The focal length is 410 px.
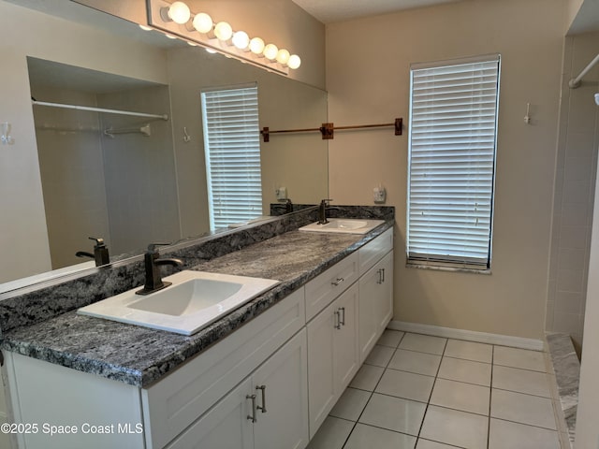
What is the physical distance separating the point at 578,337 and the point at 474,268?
2.44 feet

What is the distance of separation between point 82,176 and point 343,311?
4.42ft

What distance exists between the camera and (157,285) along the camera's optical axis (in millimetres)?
1505

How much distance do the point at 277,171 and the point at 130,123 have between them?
117cm

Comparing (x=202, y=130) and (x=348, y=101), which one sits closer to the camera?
(x=202, y=130)

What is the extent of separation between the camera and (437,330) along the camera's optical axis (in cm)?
307

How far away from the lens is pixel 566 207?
257 cm

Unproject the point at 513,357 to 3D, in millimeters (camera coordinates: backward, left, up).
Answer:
(-2742, -1417, -884)

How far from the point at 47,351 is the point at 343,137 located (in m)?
2.47

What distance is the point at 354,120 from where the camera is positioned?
3062 millimetres

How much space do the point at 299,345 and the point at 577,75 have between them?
7.44 ft

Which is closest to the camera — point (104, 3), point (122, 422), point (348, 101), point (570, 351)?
point (122, 422)

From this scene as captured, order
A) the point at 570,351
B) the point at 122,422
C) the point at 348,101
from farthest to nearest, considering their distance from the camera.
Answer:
the point at 348,101, the point at 570,351, the point at 122,422

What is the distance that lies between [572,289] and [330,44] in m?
2.34

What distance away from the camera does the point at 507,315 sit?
9.39ft

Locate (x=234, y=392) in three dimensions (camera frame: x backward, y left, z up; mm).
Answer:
(-1268, 199, -515)

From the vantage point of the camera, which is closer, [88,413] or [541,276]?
[88,413]

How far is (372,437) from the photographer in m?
2.02

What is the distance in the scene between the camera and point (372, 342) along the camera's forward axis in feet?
8.70

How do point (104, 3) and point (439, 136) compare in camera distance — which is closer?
point (104, 3)

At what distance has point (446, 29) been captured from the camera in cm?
272

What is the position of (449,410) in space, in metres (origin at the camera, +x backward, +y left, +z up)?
(-2.21, -0.80, -0.99)

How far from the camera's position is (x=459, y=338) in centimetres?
302
